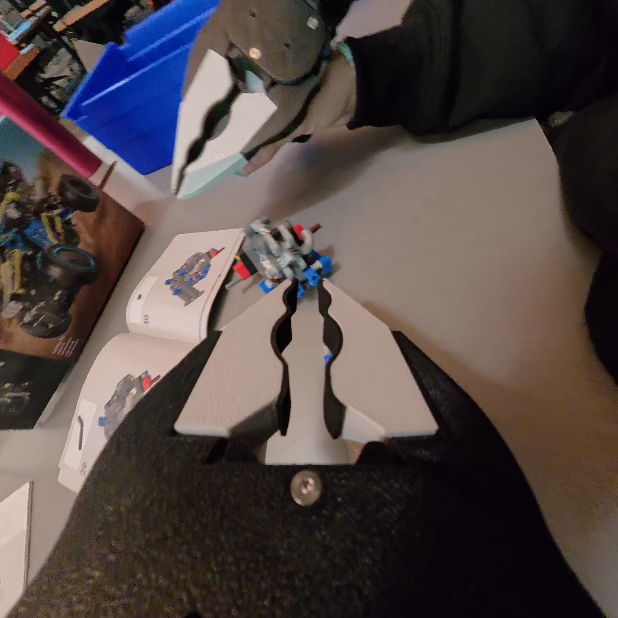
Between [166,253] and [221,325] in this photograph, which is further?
[166,253]

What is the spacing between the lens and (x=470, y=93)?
8.11 inches

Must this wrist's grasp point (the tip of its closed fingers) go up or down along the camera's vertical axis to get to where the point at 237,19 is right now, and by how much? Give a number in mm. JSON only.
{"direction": "up", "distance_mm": 180}

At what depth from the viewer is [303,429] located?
0.574 ft

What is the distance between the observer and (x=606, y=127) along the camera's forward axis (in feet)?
0.529

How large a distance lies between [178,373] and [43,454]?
0.942ft

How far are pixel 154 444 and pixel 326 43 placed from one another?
0.245 metres

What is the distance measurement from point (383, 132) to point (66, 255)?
1.151 ft

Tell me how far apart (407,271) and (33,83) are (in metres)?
2.460

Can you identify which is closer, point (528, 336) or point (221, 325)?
point (528, 336)

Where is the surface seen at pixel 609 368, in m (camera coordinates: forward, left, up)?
(0.135, -0.157, -0.031)

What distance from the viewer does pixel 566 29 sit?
0.577 feet

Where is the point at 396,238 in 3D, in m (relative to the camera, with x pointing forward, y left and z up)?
(0.213, -0.072, 0.058)

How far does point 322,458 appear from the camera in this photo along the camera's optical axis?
0.538ft

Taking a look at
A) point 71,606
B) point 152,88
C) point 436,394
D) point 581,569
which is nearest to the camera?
point 71,606

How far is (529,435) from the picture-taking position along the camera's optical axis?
13.6 centimetres

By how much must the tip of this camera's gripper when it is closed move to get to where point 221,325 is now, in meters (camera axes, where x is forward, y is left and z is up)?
(0.083, 0.079, -0.030)

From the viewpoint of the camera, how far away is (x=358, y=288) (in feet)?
0.676

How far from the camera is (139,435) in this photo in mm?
62

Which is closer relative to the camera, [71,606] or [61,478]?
[71,606]

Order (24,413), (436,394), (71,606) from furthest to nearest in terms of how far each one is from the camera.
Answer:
(24,413), (436,394), (71,606)

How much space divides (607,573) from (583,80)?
1.015 feet

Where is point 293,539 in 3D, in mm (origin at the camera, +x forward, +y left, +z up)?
(43, 3, -39)

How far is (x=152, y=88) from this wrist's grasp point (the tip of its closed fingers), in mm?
343

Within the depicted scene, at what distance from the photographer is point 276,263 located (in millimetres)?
193

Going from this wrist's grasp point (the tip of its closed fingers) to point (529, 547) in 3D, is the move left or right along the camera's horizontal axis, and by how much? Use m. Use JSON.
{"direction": "right", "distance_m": 0.039}

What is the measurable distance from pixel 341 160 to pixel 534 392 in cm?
25.8
